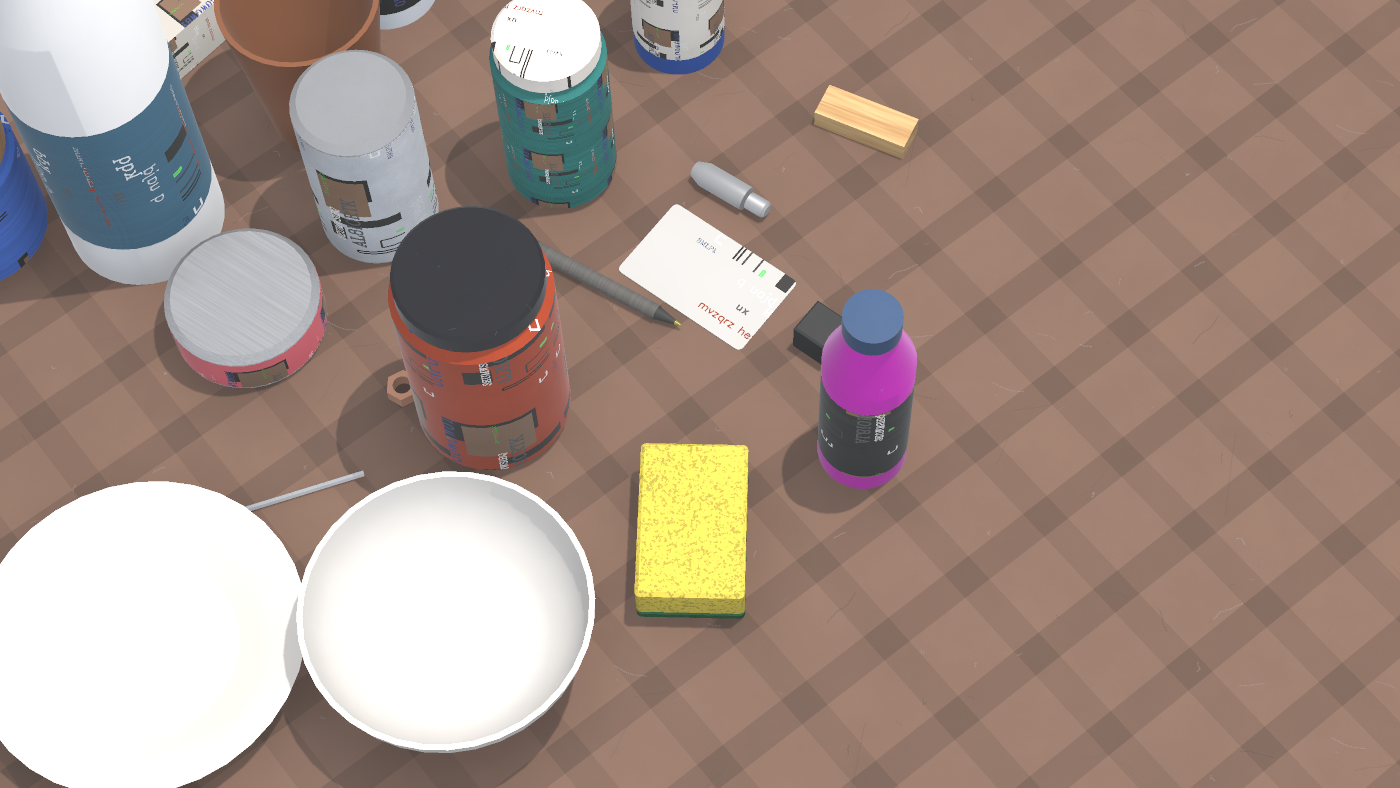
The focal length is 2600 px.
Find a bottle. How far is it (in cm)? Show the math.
Position in the image: (866, 392)
Edge pixels: (820, 386), (913, 391)
Apparent size = √((913 - 820)² + (391 - 386)²) = 93 px
Real size ≈ 4.7 cm
Distance = focal length × real size / apparent size = 2600 × 4.7 / 93 = 131.4 cm
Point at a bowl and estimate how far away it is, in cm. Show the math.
Position in the image: (446, 611)
Edge pixels: (297, 612), (594, 612)
Apparent size = 594 - 297 = 297 px
Real size ≈ 15.0 cm
Distance = focal length × real size / apparent size = 2600 × 15.0 / 297 = 131.3 cm
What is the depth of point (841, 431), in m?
1.334
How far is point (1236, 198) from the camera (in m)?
1.464
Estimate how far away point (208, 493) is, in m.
1.372
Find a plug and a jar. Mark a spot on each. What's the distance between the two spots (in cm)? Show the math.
Plug: at (729, 188), depth ≈ 145.7 cm
Jar: at (553, 101), depth ≈ 136.6 cm
Offset across the image ≈ 10.1 cm
Depth offset = 145.7 - 136.6 = 9.1 cm
Straight-line distance = √(offset across the image² + depth offset²) = √(10.1² + 9.1²) = 13.6 cm
